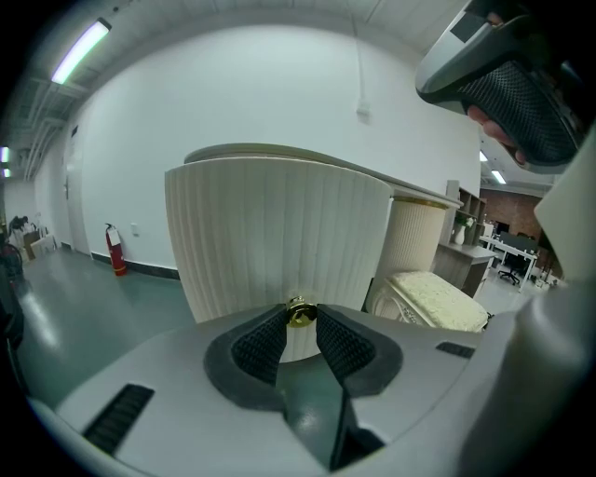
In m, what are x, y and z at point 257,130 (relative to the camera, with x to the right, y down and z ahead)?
(-0.248, -0.637, 0.705)

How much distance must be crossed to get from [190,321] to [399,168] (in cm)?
174.0

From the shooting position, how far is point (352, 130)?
759 millimetres

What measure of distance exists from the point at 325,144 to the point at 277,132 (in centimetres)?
30.4

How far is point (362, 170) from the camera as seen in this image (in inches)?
11.87

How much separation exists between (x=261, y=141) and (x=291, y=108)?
0.288 m

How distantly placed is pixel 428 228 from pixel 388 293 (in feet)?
1.115

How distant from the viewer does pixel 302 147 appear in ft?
2.508

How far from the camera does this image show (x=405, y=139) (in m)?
0.796

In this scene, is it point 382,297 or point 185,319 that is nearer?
point 382,297

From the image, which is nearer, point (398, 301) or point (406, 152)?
point (398, 301)

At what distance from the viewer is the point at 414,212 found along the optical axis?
513 millimetres

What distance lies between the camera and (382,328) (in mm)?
62

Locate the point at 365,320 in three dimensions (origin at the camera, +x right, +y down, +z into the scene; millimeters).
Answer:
(40, 50, 73)

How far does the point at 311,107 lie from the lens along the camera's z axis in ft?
2.272

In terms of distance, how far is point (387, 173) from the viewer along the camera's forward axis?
862 mm

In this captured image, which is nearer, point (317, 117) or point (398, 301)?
point (398, 301)
